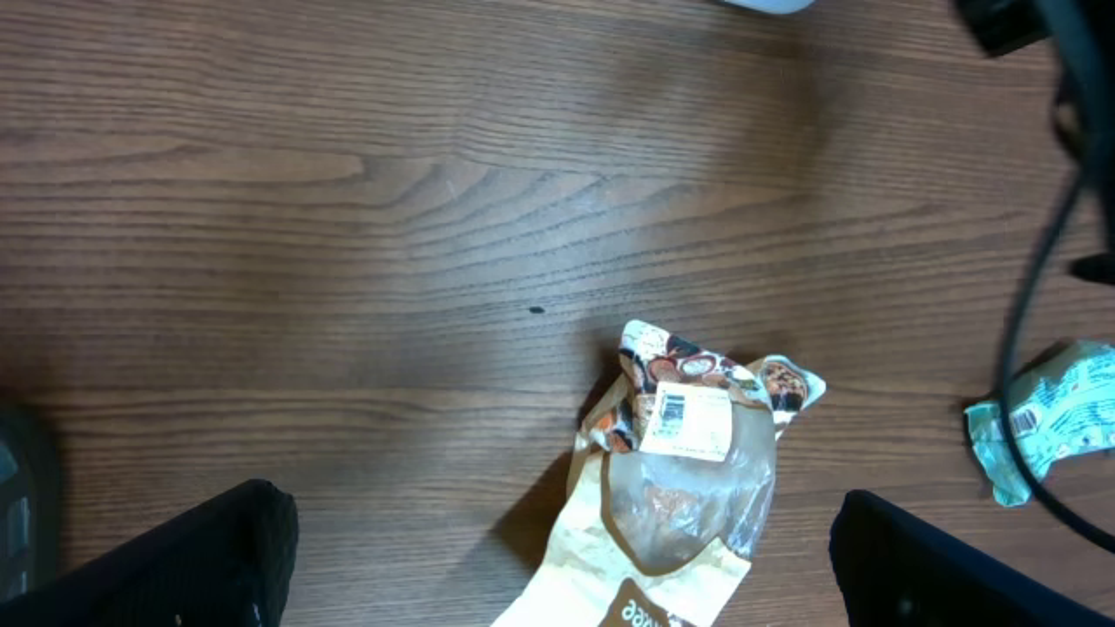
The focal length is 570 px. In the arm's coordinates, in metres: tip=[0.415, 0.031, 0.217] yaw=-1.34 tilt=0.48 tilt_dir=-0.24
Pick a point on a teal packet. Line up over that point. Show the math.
Teal packet: pixel (1063, 392)
Going straight down, the gripper lands at: (464, 361)
Offset right in the picture ≈ 0.397 m
Offset up in the picture ≈ -0.023 m
Picture right, in the arm's axes = (cos(yaw), sin(yaw)) = (cos(-1.34), sin(-1.34)) = (0.229, -0.973)
Picture up, in the arm's axes = (-sin(yaw), cos(yaw)) = (0.973, 0.229)
Move = offset right × picture right + offset up × picture up = 0.397 × (0.229, -0.973) + (-0.023) × (0.973, 0.229) = (0.069, -0.392) m
Target = tip + move = (0.415, 0.031) + (0.069, -0.392) = (0.484, -0.361) m
Length of the move = √(0.069² + (-0.392)²) = 0.398 m
Lined up before the move (within 0.02 m)? 0.398 ≥ 0.02, so no
